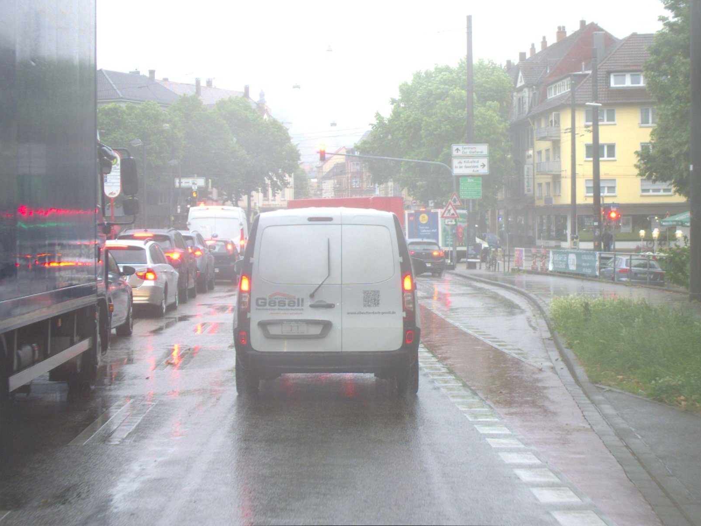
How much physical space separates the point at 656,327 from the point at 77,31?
11.2 meters

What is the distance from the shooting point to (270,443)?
1349 centimetres

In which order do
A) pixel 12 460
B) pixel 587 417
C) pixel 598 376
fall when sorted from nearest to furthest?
pixel 12 460
pixel 587 417
pixel 598 376

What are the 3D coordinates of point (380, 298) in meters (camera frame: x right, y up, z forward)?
(0.27, -0.32, 13.48)

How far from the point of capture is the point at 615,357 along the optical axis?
16644 millimetres

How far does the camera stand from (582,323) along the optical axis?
21.6 m

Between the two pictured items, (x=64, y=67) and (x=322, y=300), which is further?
(x=322, y=300)

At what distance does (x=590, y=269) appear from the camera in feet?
157

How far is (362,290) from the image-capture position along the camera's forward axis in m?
13.5

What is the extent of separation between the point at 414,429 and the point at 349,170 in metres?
2.38

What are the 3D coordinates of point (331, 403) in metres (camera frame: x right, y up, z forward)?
(-0.17, -1.25, 13.46)

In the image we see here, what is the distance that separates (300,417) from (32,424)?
22.2ft

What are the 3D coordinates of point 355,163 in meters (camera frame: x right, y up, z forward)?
(0.04, 0.88, 13.42)

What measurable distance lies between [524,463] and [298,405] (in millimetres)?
3613

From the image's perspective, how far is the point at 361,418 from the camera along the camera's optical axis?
13.4 metres

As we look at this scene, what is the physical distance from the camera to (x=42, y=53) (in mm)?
6781

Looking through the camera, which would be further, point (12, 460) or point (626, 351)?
point (626, 351)

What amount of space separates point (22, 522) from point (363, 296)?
7079mm

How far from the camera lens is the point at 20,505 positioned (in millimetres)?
6754

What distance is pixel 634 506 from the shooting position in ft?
27.9

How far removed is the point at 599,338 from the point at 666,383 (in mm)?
3898

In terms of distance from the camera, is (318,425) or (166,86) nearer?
(166,86)

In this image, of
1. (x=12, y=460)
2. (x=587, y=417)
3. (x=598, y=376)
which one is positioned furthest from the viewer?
(x=598, y=376)
